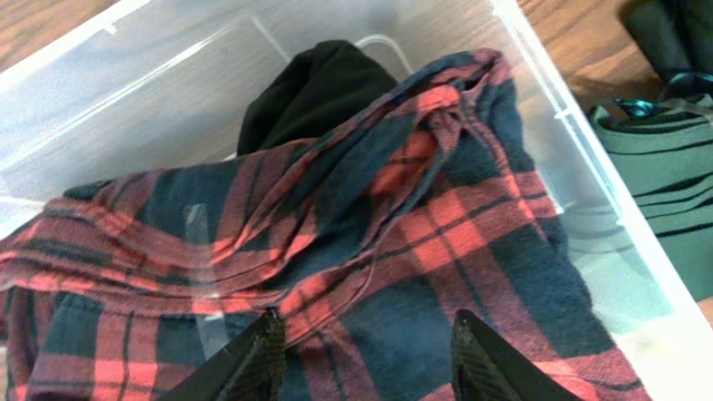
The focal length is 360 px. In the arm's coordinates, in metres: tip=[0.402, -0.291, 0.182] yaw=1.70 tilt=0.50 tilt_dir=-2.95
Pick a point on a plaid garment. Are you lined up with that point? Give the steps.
Plaid garment: at (382, 226)
Where the gripper would land: (361, 284)
Offset right in the picture ≈ 0.009 m
Offset up in the picture ≈ 0.025 m
Picture right, in the arm's axes = (cos(yaw), sin(yaw)) = (cos(1.70), sin(1.70)) = (-0.129, 0.992)
Picture up, in the arm's axes = (-sin(yaw), cos(yaw)) = (-0.992, -0.129)
Move = offset right · picture right + offset up · picture up = 0.009 · (-0.129, 0.992) + 0.025 · (-0.992, -0.129) = (-0.026, 0.006) m
Goal = tip + move = (0.402, -0.291) + (-0.026, 0.006) = (0.376, -0.285) m
Length of the move = √((-0.026)² + 0.006²) = 0.027 m
Lined up (within 0.02 m)? 0.027 ≥ 0.02, so no
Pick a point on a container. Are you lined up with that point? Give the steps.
Container: at (125, 101)
Where the gripper would land: (361, 284)
Offset right in the picture ≈ -0.132 m
Offset up in the picture ≈ 0.091 m
Picture right, in the arm's axes = (cos(yaw), sin(yaw)) = (cos(1.70), sin(1.70)) = (-0.129, 0.992)
Picture up, in the arm's axes = (-sin(yaw), cos(yaw)) = (-0.992, -0.129)
Move = offset right · picture right + offset up · picture up = -0.132 · (-0.129, 0.992) + 0.091 · (-0.992, -0.129) = (-0.073, -0.143) m
Goal = tip + move = (0.402, -0.291) + (-0.073, -0.143) = (0.329, -0.434) m
Length of the move = √((-0.073)² + (-0.143)²) = 0.161 m
Lined up (within 0.02 m)? 0.161 ≥ 0.02, so no
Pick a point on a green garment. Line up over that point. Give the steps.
Green garment: at (657, 145)
Where the gripper would land: (361, 284)
Offset right in the picture ≈ 0.171 m
Offset up in the picture ≈ 0.074 m
Picture right, in the arm's axes = (cos(yaw), sin(yaw)) = (cos(1.70), sin(1.70)) = (-0.129, 0.992)
Picture up, in the arm's axes = (-sin(yaw), cos(yaw)) = (-0.992, -0.129)
Move = offset right · picture right + offset up · picture up = 0.171 · (-0.129, 0.992) + 0.074 · (-0.992, -0.129) = (-0.095, 0.160) m
Goal = tip + move = (0.402, -0.291) + (-0.095, 0.160) = (0.307, -0.131) m
Length of the move = √((-0.095)² + 0.160²) = 0.186 m
Already lined up (within 0.02 m)? 0.186 ≥ 0.02, so no
